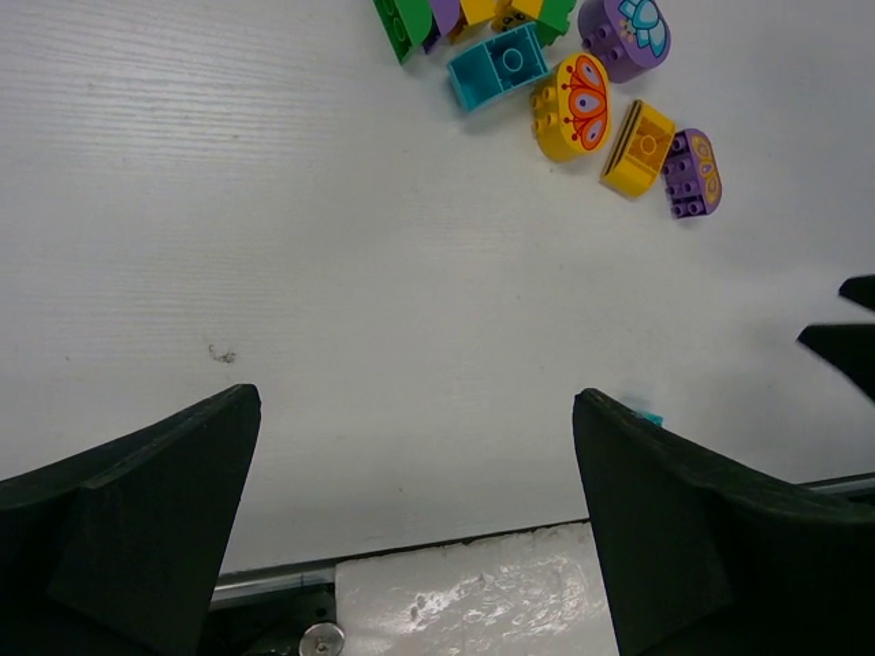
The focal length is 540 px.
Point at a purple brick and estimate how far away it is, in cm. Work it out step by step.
Position in the image: (626, 33)
Endpoints: (583, 41), (670, 41)
Size in the image = 670 - 583 = 87 px
Physical size ≈ 5.7 cm
Depth = focal length · physical size / size in the image = 540 · 5.7 / 87 = 35.4 cm
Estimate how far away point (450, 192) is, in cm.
35.2
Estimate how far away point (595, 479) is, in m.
0.128
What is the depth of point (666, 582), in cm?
8.9
